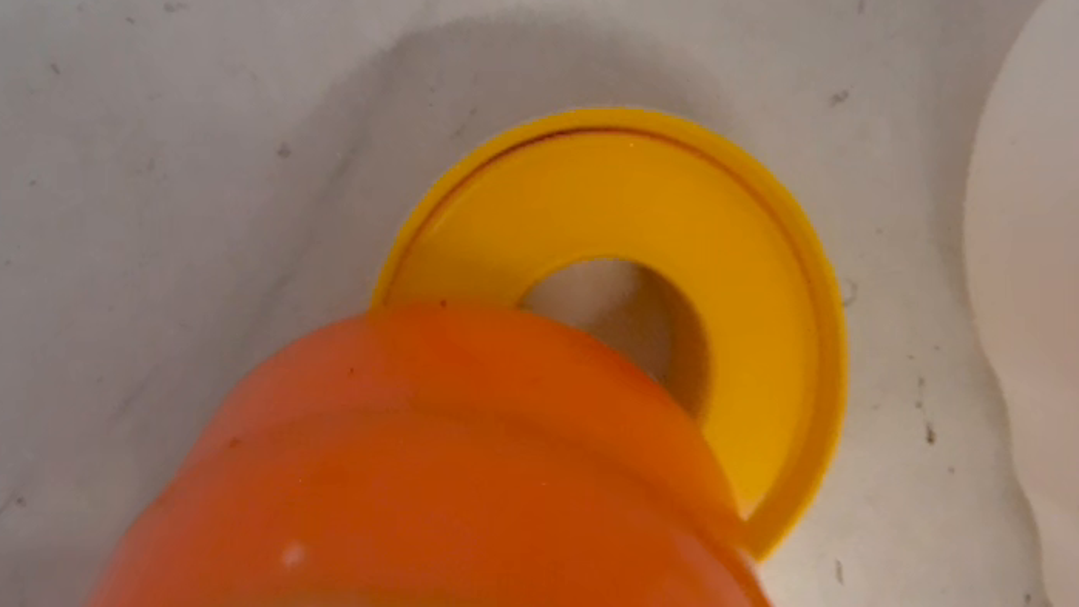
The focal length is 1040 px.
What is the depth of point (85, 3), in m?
0.131
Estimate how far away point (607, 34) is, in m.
0.135
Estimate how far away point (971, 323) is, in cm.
14.0
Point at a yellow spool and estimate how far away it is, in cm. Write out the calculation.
Pixel: (607, 226)
Edge pixels: (456, 165), (842, 415)
Size in the image = √((842 − 456)² + (415 − 165)²) = 460 px
Real size ≈ 5.3 cm
Depth = focal length × real size ÷ size in the image = 1040 × 5.3 ÷ 460 = 12.0 cm
